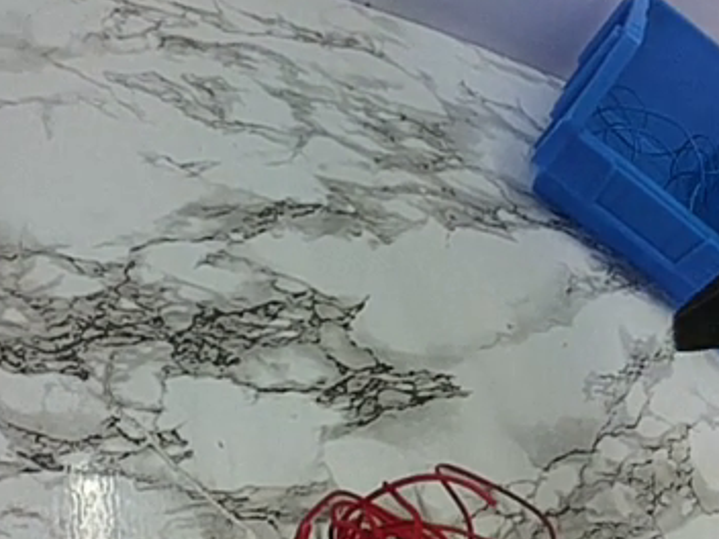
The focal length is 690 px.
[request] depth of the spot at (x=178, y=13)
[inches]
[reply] 14.4 inches
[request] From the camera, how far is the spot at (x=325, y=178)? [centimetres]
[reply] 33.2 centimetres
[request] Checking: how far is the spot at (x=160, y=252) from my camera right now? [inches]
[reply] 10.1 inches
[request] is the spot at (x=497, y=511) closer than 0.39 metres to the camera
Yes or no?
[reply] yes
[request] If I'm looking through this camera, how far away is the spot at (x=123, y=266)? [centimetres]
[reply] 24.5 centimetres
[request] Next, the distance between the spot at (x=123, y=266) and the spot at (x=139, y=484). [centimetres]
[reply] 8.4 centimetres
